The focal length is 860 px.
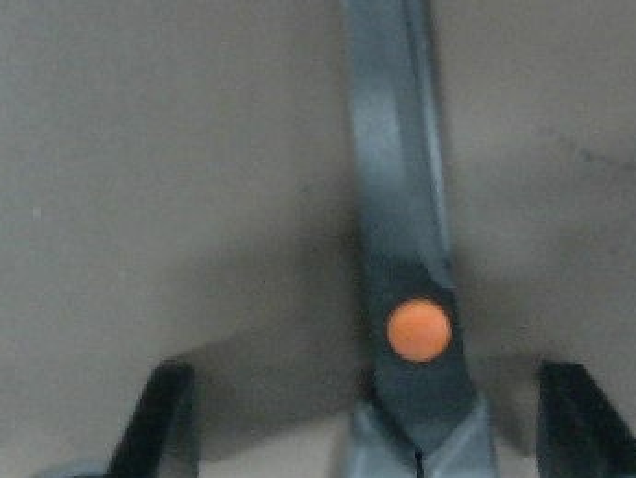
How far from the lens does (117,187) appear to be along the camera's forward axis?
136 mm

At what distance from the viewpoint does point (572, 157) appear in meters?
0.138

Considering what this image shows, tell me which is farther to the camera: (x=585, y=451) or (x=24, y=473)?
(x=24, y=473)

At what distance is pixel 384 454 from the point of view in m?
0.150

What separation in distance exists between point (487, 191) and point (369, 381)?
0.129 ft

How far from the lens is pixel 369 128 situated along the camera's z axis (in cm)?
13.3

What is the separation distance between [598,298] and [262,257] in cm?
5.7

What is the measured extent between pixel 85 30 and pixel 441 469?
0.306 ft

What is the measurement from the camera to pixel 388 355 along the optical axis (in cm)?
14.5

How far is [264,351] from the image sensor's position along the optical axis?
149mm

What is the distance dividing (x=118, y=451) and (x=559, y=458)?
0.071 m

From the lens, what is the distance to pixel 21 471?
0.155m

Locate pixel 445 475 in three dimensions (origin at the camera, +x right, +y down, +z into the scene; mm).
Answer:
(22, 41, 151)

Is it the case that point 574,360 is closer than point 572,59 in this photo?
No

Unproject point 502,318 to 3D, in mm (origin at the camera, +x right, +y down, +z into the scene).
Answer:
(31, 13, 148)

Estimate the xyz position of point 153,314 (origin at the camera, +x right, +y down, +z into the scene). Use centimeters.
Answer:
(-2.7, 1.3, 14.5)

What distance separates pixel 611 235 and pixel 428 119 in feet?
0.123

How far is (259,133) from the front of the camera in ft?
0.440

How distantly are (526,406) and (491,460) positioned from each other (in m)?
0.011

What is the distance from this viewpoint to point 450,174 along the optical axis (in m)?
0.138
